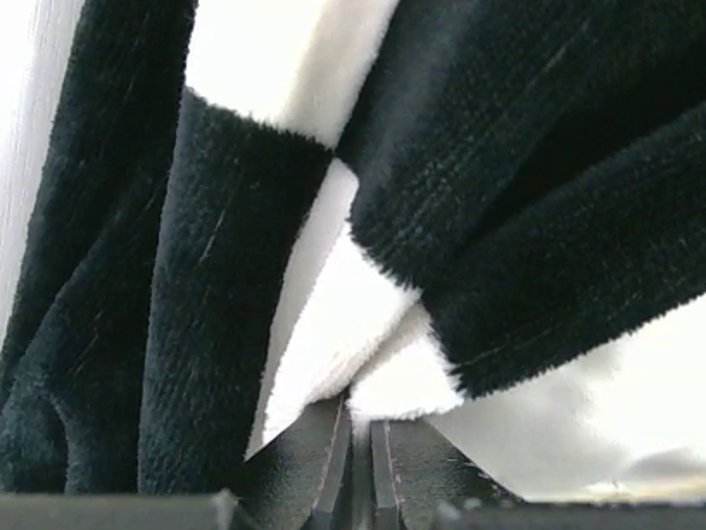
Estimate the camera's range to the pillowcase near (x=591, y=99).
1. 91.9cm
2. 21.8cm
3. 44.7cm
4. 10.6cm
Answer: 4
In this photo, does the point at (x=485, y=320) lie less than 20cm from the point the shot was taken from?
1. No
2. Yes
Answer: 2
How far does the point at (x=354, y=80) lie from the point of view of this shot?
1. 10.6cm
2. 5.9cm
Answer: 1
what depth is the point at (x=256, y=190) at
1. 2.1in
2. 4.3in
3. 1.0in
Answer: 2
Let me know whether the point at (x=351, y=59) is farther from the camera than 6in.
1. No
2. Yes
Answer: 1
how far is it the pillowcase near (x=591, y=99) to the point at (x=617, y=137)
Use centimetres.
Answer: 0.8cm.
